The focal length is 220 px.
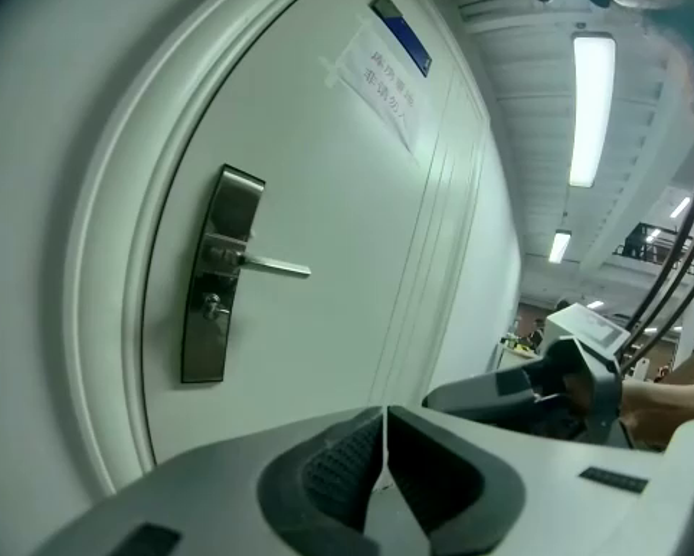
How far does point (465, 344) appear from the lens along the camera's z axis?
1254 millimetres

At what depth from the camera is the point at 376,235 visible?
1.699ft

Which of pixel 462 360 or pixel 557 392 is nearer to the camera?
pixel 557 392

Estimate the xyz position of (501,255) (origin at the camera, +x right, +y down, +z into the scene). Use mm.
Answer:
(1284, -218, 1548)

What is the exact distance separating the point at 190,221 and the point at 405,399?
2.918ft

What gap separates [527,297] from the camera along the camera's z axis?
10.653ft

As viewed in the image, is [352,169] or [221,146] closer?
[221,146]

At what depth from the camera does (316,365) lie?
1.504 ft

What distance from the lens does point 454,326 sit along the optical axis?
102.8 centimetres

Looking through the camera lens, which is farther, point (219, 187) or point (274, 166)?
point (274, 166)

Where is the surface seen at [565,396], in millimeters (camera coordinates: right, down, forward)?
(149, 80, 91)

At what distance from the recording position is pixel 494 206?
3.934 feet

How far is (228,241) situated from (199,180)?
0.093 metres

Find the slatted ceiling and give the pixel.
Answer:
[527, 45]

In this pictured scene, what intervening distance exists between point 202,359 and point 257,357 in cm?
9.6

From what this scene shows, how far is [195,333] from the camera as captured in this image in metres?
0.286

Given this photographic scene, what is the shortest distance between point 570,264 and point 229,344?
440.4 cm

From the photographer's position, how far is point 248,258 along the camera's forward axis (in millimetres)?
276
